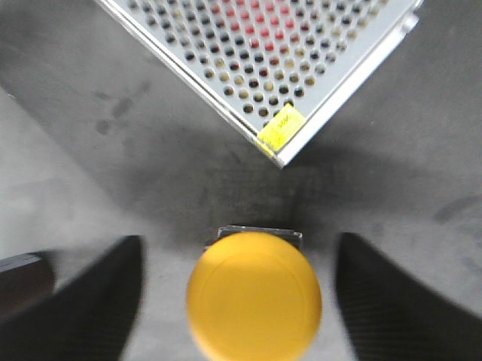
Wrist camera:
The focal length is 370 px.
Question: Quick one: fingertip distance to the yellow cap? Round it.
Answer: 2 cm

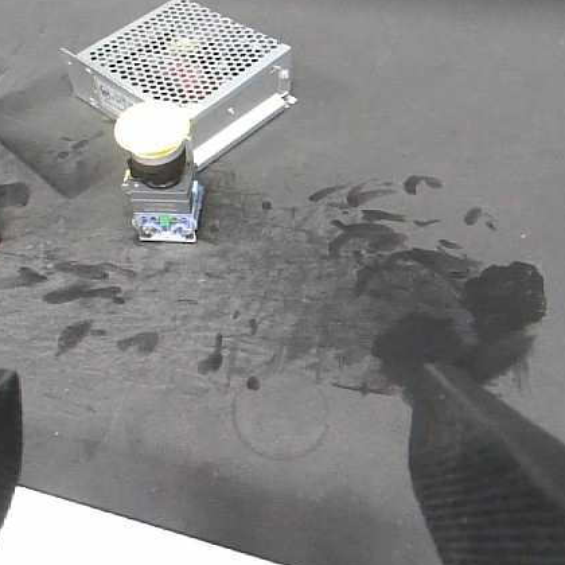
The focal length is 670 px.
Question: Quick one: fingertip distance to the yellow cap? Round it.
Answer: 23 cm

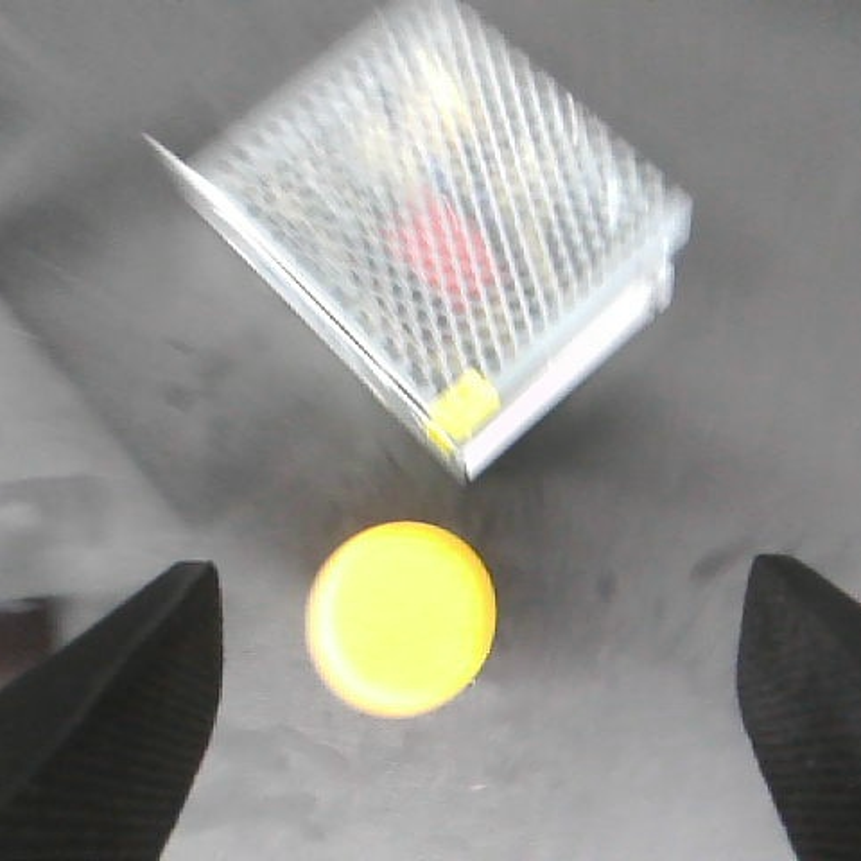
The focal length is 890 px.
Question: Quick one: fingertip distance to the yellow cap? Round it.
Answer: 7 cm

